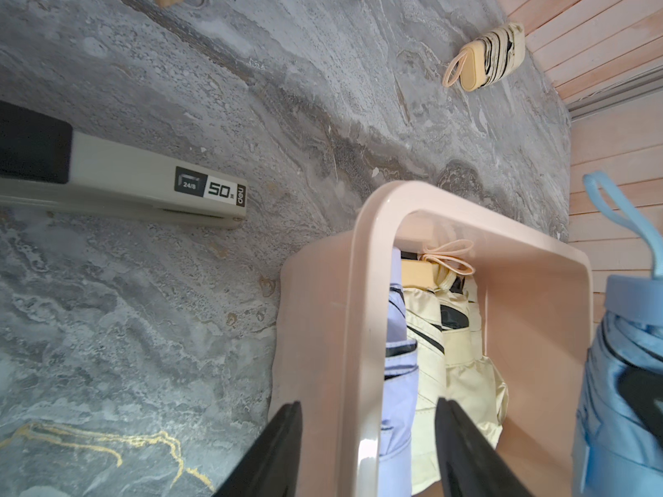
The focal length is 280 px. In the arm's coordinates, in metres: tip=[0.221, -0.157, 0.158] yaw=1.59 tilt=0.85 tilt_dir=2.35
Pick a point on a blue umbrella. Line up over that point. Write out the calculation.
Blue umbrella: at (645, 335)
Going straight down, the gripper lands at: (359, 406)
Gap right in the image ≈ 0.150 m
Gap up in the image ≈ 0.013 m
Image right, in the arm's axes = (cos(yaw), sin(yaw)) = (cos(1.59), sin(1.59)) = (-0.019, 1.000)
Image up, in the arm's axes = (-sin(yaw), cos(yaw)) = (-1.000, -0.019)
Move = gap right × image right + gap up × image up = 0.150 × (-0.019, 1.000) + 0.013 × (-1.000, -0.019) = (-0.016, 0.150) m
Target = tip + move = (0.221, -0.157) + (-0.016, 0.150) = (0.205, -0.007) m
Length of the move = √((-0.016)² + 0.150²) = 0.151 m
Lined up to begin with (within 0.02 m)? 0.151 ≥ 0.02, so no
